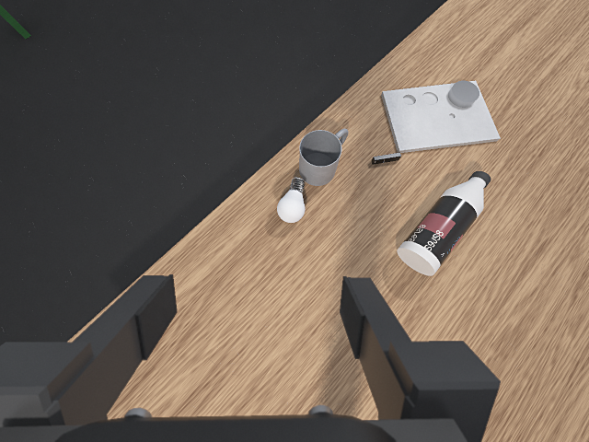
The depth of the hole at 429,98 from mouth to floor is 0.003 metres.
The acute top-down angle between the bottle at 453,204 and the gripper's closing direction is 48 degrees.
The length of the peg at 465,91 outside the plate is 0.015 metres.
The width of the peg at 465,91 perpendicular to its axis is 0.054 metres.
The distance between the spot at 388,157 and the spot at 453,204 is 0.143 metres.
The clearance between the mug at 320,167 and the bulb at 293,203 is 0.010 metres.
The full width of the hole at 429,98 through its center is 0.033 metres.
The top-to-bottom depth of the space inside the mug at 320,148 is 0.070 metres.
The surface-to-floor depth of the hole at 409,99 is 0.006 metres.
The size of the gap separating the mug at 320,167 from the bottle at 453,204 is 0.166 metres.
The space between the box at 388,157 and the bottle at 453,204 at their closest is 0.100 metres.
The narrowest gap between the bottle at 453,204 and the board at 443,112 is 0.077 metres.
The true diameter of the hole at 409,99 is 0.027 metres.
